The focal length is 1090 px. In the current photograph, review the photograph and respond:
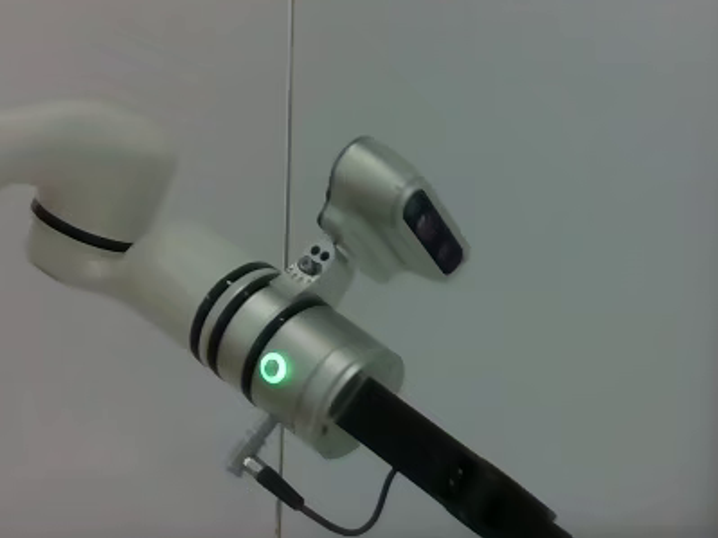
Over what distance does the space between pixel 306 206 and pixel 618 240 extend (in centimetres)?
23.9

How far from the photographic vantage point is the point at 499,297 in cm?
80.7

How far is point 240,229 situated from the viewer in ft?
2.516

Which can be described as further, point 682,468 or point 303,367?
point 682,468

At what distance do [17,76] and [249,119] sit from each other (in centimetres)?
14.8

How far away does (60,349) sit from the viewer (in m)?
0.756

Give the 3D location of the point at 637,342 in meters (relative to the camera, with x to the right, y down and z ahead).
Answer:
(0.216, 0.057, 0.831)

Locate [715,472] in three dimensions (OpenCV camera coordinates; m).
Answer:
(0.286, 0.163, 0.850)

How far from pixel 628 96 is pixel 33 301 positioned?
0.447 m

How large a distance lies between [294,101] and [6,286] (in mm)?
227

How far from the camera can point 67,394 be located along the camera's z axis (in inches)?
29.90

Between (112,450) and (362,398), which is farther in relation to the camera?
(112,450)

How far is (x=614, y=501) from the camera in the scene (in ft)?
2.752

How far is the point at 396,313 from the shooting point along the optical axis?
79.4 cm

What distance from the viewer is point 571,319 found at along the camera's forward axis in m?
0.819

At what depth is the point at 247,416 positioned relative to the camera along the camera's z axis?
781mm

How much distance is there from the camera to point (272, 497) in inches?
31.21

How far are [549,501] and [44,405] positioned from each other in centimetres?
37.6

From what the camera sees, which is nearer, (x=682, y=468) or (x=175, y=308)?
(x=175, y=308)

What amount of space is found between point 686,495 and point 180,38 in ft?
1.688

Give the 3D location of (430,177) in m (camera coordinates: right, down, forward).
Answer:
(0.052, -0.066, 0.789)
